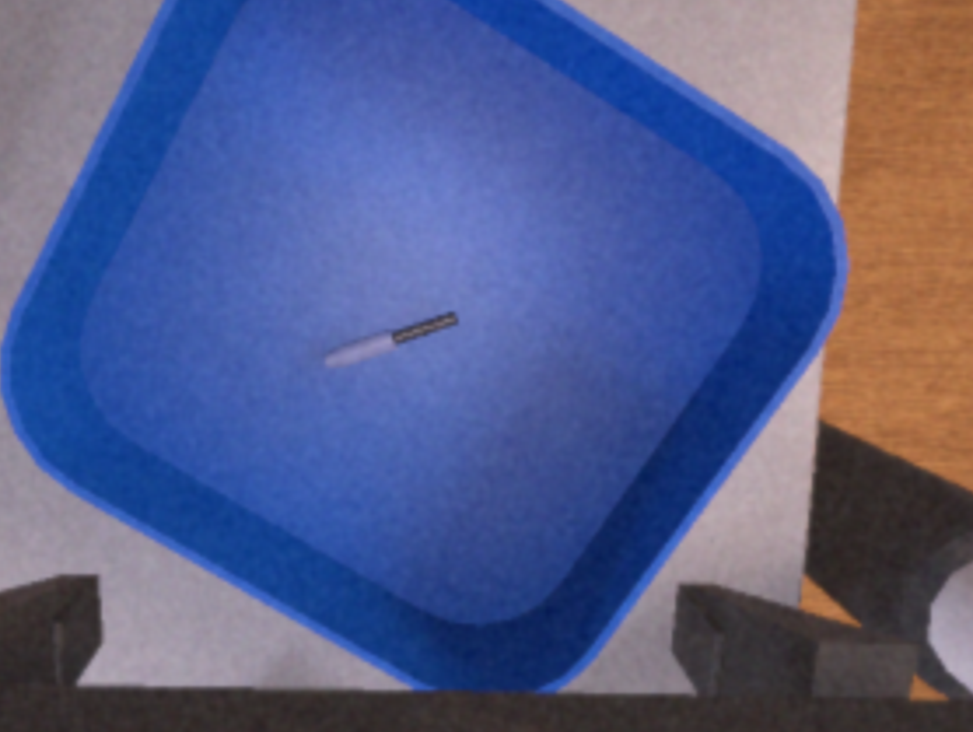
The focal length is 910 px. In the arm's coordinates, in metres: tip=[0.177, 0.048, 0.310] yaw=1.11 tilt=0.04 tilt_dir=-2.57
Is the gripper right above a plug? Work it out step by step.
Plug: at (386, 341)
Where the gripper would land: (409, 371)
Gap right in the picture: about -0.010 m
Gap up in the picture: about 0.014 m
Picture right, in the arm's axes = (cos(yaw), sin(yaw)) = (cos(1.11), sin(1.11)) = (0.445, 0.896)
Picture up, in the arm's axes = (-sin(yaw), cos(yaw)) = (-0.896, 0.445)
Move = gap right * picture right + gap up * picture up = -0.010 * (0.445, 0.896) + 0.014 * (-0.896, 0.445) = (-0.017, -0.003) m
New position = tip + move = (0.177, 0.048) + (-0.017, -0.003) = (0.160, 0.045) m
Distance to move = sqrt((-0.017)^2 + (-0.003)^2) = 0.017 m
Lined up (within 0.02 m)? 0.017 < 0.02, so yes
